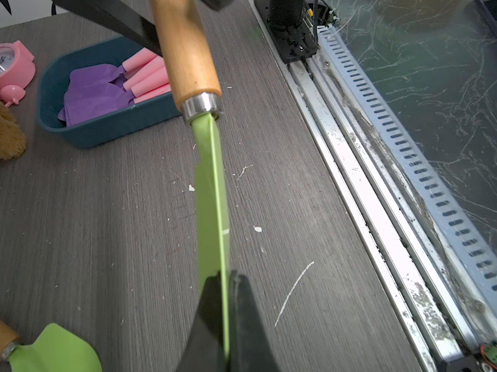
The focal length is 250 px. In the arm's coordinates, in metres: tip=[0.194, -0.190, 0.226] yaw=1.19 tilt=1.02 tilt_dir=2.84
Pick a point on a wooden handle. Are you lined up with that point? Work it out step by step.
Wooden handle: pixel (178, 23)
Spot straight below the gripper: (246, 306)
Error right in the picture ≈ -0.014 m
Error up in the picture ≈ 0.096 m
Picture right, in the arm's axes = (cos(yaw), sin(yaw)) = (cos(1.19), sin(1.19)) = (0.372, 0.928)
Picture up, in the arm's axes = (-sin(yaw), cos(yaw)) = (-0.928, 0.372)
Move = error right × picture right + error up × picture up = -0.014 × (0.372, 0.928) + 0.096 × (-0.928, 0.372) = (-0.094, 0.023) m
New position = tip + move = (0.194, -0.190) + (-0.094, 0.023) = (0.100, -0.167) m
Distance to move = √((-0.094)² + 0.023²) = 0.097 m
Lined up (within 0.02 m)? 0.097 ≥ 0.02, so no
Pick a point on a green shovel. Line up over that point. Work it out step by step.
Green shovel: pixel (60, 359)
Spot straight below the gripper: (246, 306)
Error right in the picture ≈ -0.197 m
Error up in the picture ≈ -0.046 m
Picture right, in the arm's axes = (cos(yaw), sin(yaw)) = (cos(1.19), sin(1.19)) = (0.372, 0.928)
Picture up, in the arm's axes = (-sin(yaw), cos(yaw)) = (-0.928, 0.372)
Move = error right × picture right + error up × picture up = -0.197 × (0.372, 0.928) + (-0.046) × (-0.928, 0.372) = (-0.031, -0.200) m
New position = tip + move = (0.194, -0.190) + (-0.031, -0.200) = (0.163, -0.390) m
Distance to move = √((-0.031)² + (-0.200)²) = 0.202 m
Lined up before the move (within 0.02 m)? 0.202 ≥ 0.02, so no
